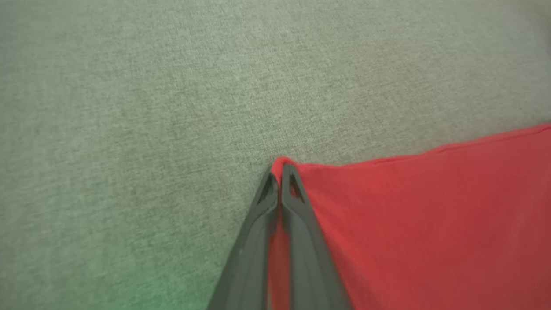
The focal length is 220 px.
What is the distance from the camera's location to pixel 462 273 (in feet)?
0.297

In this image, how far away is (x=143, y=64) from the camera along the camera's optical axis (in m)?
0.102

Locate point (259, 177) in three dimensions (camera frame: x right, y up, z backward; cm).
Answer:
(-0.7, -0.9, -9.0)

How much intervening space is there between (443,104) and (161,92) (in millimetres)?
152

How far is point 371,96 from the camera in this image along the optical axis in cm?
11.5

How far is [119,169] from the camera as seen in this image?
8.3 centimetres

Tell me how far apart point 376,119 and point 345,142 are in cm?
2.3

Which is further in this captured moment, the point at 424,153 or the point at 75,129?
the point at 424,153

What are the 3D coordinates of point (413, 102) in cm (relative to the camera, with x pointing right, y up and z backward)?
(7.8, 3.0, -11.9)

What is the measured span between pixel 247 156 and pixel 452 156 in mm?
108

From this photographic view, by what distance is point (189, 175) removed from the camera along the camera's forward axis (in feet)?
0.282

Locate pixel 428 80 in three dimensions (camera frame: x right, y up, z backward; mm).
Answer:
(92, 45, -128)

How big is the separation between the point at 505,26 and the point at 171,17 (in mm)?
262

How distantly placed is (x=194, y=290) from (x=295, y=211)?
46 millimetres

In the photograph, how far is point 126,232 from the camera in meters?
0.076

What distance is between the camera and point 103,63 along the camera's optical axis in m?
0.099

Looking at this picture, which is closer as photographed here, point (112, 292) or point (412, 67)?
point (112, 292)

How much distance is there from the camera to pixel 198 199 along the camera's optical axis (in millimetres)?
83

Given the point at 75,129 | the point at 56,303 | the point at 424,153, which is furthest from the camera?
the point at 424,153

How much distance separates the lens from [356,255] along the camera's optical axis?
0.088 meters

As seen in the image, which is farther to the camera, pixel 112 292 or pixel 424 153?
pixel 424 153

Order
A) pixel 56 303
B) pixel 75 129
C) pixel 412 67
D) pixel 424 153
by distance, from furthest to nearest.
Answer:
pixel 412 67, pixel 424 153, pixel 75 129, pixel 56 303

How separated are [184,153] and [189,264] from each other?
4.3cm
